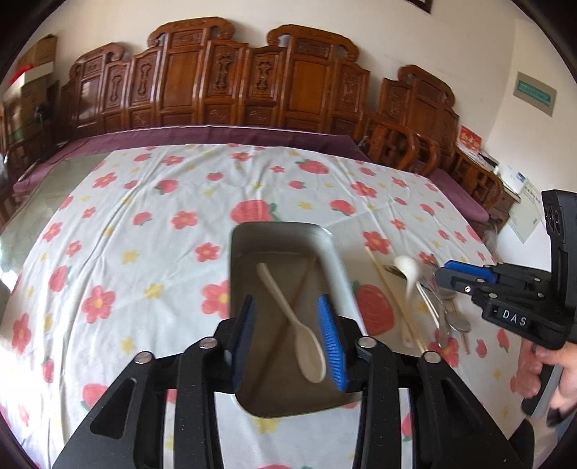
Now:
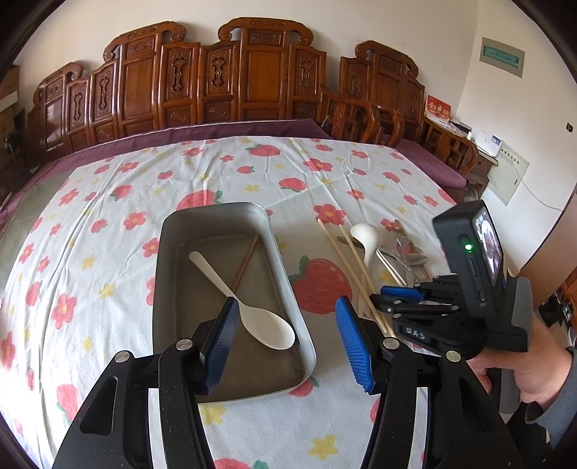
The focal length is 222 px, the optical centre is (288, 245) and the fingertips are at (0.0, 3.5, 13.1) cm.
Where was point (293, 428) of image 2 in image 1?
[338, 435]
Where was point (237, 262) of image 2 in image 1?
[296, 279]
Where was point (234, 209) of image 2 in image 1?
[298, 229]
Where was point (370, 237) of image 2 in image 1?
[412, 269]
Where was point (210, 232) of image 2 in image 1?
[270, 246]
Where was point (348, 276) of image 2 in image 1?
[392, 304]
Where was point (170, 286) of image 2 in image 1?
[230, 297]
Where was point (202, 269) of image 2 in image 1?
[265, 284]
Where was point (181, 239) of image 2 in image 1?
[241, 248]
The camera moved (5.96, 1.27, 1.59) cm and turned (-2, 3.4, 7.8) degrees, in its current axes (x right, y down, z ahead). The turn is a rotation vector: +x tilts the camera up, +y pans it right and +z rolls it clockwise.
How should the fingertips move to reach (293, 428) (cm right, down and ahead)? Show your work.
In image 1: (338, 435)
Lens distortion: too large to triangulate
Depth by eye ≈ 14.4 cm
Right of the camera ≈ 0.4 cm
Down from the camera ≈ 15.8 cm
Offset = (right, down, depth) - fingertips = (0.4, 15.8, 14.4) - (0.0, 3.5, 13.1) = (0.4, 12.3, 1.3) cm
Between the fingers? no
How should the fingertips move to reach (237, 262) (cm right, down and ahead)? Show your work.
In image 1: (296, 279)
Lens distortion: small
Corrected for the turn = (296, 279) rotated by (2, -3.4, -7.8) degrees = (287, 271)
Disparity in x = 287 - 237 = 50 px
Pixels from centre = 287 - 288 = -1 px
Depth = (focal length × move right - pixels from centre × move ahead) / disparity = (222 × 5.96 - (-1) × 1.59) / 50 = (1323.12 - (-1.59)) / 50 = 1324.71 / 50 = 26.5 cm
Right of the camera = (x - centre x) × depth / focal length = (237 - 288) × 26.5 / 222 = -6.1 cm
Down from the camera = (y - centre y) × depth / focal length = (262 - 245) × 26.5 / 222 = 2.0 cm
Offset = (right, down, depth) - fingertips = (-6.1, 2.0, 26.5) - (0.0, 3.5, 13.1) = (-6.1, -1.5, 13.4) cm
Between the fingers? no
